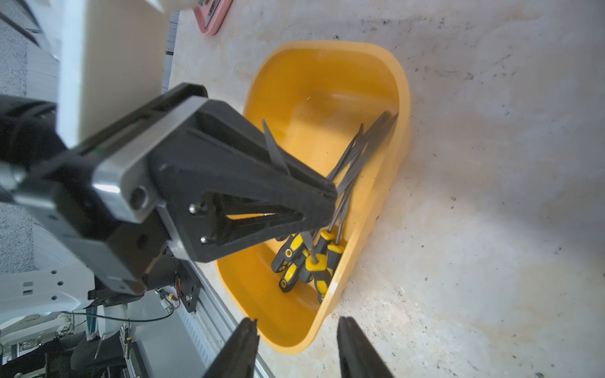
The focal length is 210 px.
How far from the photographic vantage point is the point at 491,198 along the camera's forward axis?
0.490ft

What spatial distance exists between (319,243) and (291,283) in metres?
0.062

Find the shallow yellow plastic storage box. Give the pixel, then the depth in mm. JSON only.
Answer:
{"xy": [403, 98], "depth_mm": 126}

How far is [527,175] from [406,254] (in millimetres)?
94

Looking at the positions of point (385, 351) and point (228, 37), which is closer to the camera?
point (385, 351)

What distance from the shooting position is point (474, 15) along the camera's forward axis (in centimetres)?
15.8

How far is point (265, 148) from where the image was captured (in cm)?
9.2

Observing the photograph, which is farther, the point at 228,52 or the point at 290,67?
the point at 228,52

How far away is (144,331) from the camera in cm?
61.6

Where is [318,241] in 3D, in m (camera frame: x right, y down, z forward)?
(0.021, 0.045, 0.223)

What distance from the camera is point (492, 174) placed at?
0.489 feet

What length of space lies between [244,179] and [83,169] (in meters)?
0.046

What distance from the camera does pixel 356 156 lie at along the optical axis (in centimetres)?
20.8

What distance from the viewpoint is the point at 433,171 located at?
17.1 centimetres

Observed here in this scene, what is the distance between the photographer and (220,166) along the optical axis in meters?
0.076

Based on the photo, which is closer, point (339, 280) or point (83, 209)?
point (83, 209)

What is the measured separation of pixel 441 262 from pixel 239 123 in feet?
0.580

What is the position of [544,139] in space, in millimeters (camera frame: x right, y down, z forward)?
(156, -34, 134)
